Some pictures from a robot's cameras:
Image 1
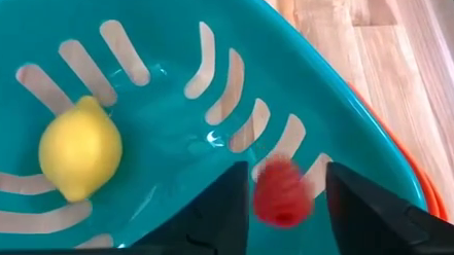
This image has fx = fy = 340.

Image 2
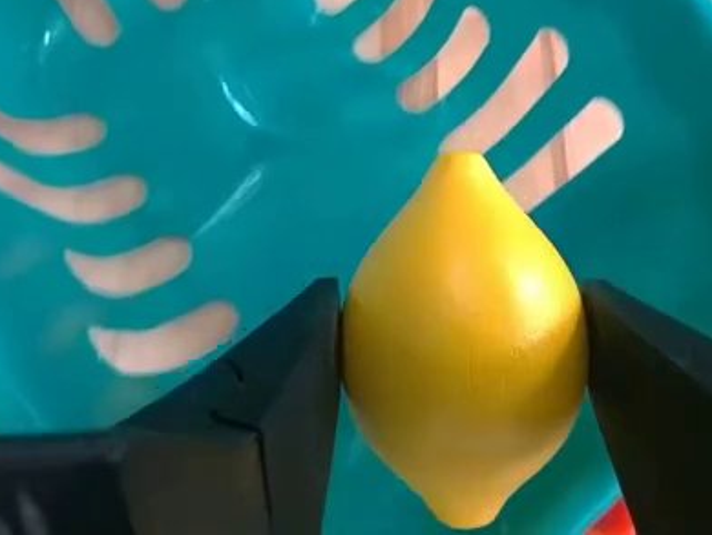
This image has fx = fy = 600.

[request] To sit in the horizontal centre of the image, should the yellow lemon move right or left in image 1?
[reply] right
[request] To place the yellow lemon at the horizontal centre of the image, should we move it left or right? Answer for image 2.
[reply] left
